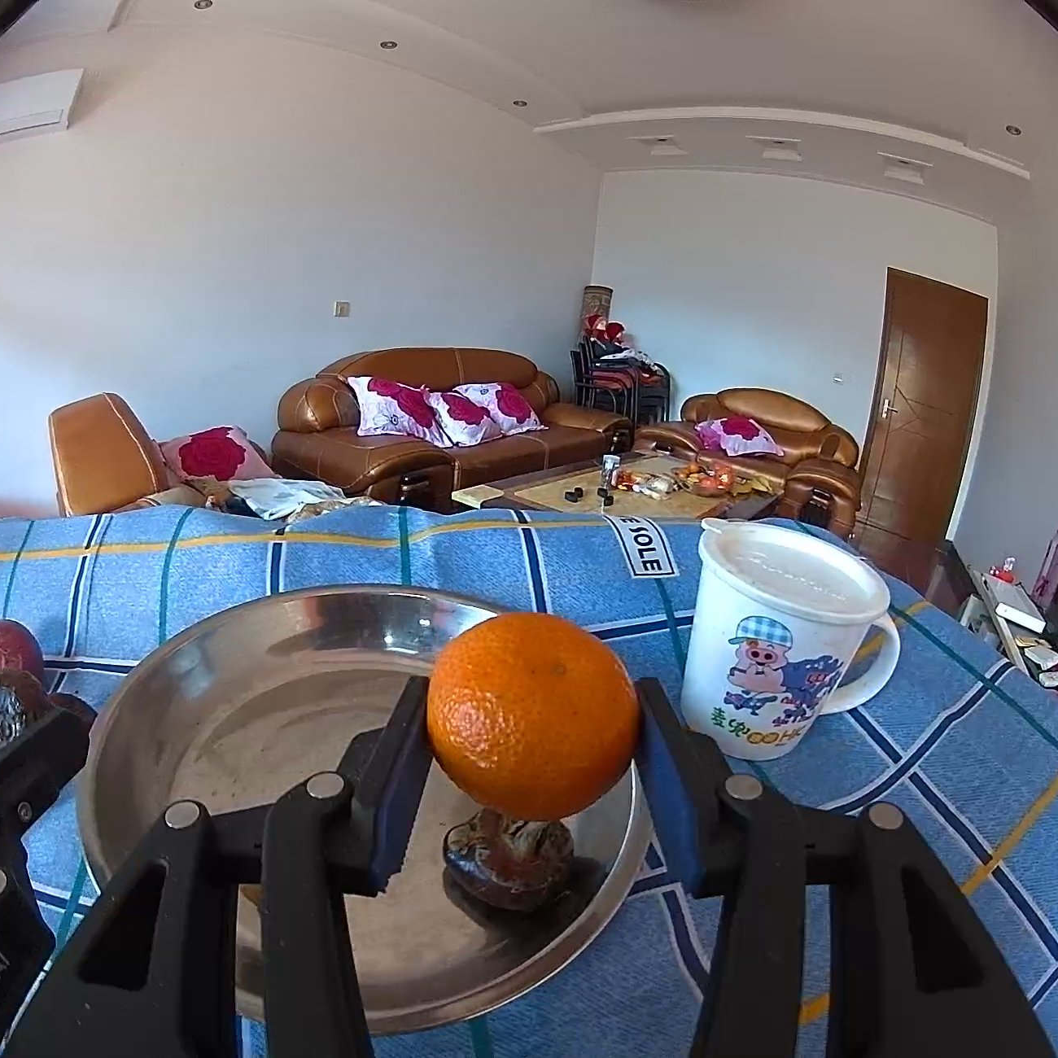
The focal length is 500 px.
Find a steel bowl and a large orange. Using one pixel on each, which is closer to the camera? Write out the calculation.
Steel bowl: pixel (255, 699), depth ~ 22.5 cm
Large orange: pixel (535, 714), depth ~ 9.2 cm
Comparison: 9.2 < 22.5
Answer: large orange
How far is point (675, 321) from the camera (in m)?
3.759
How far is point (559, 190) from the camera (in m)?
3.365
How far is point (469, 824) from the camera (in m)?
0.158
